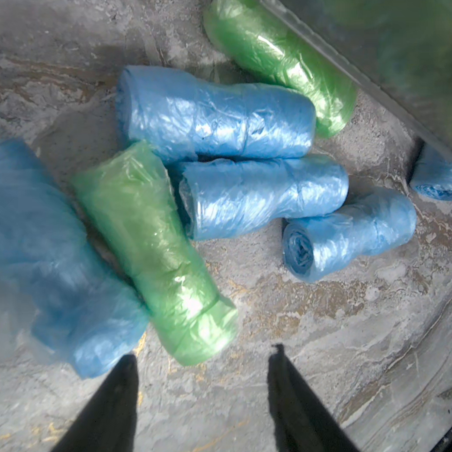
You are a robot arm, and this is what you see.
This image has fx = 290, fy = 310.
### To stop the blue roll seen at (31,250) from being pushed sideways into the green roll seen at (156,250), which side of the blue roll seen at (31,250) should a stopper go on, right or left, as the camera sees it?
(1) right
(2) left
(1) right

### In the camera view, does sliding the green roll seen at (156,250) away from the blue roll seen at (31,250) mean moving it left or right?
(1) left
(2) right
(2) right

